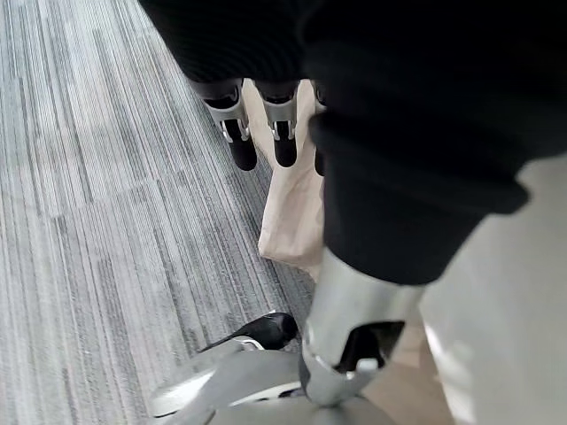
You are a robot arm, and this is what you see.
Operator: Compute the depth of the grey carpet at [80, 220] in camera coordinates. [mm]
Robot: 636
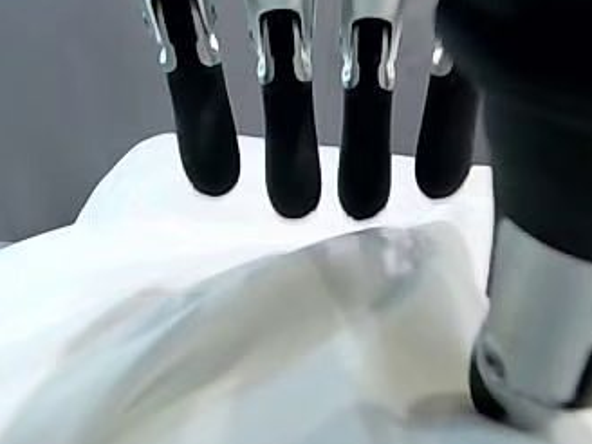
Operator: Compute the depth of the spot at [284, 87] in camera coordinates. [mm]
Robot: 143
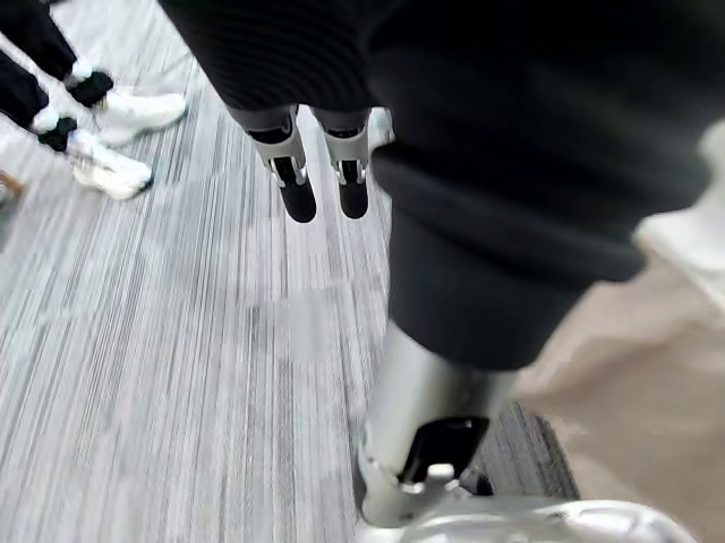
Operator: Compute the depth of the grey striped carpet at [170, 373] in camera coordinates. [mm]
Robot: 674
